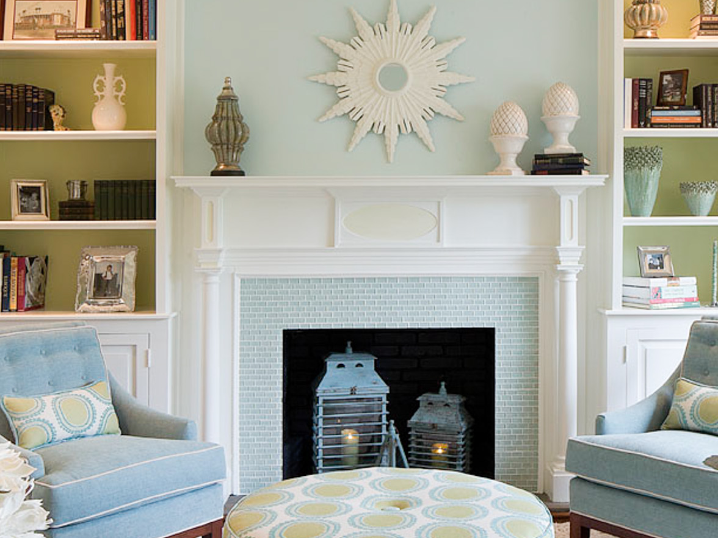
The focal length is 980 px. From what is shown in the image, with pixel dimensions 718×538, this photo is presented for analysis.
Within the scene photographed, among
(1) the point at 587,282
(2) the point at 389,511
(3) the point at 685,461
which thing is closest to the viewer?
(2) the point at 389,511

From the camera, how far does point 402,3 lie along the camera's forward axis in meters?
4.60

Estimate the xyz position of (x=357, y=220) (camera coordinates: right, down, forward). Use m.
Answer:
(-0.01, -0.22, 4.51)

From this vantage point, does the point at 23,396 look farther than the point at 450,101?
No

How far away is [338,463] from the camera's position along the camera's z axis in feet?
15.3

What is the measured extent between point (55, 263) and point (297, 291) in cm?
117

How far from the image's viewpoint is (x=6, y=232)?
471 cm

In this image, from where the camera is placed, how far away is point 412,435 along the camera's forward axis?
4697 mm

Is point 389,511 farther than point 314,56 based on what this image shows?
No

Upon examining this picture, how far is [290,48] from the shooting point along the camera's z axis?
4613 millimetres

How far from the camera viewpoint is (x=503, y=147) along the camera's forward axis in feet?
14.5

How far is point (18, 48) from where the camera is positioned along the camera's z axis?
4.48 metres

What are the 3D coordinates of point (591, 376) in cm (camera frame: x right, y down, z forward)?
(109, 50, 453)

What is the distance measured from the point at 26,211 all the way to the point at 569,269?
249 centimetres

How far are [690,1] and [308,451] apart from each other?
284 centimetres

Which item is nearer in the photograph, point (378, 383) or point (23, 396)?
point (23, 396)

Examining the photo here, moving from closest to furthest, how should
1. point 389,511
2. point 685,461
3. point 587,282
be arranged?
1. point 389,511
2. point 685,461
3. point 587,282

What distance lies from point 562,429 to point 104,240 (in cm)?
232

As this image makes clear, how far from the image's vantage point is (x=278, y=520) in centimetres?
238

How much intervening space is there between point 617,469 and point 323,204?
1.85m

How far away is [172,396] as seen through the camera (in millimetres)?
4541

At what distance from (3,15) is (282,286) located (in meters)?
1.77

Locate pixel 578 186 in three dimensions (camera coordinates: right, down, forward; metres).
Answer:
(0.98, -0.37, 4.36)
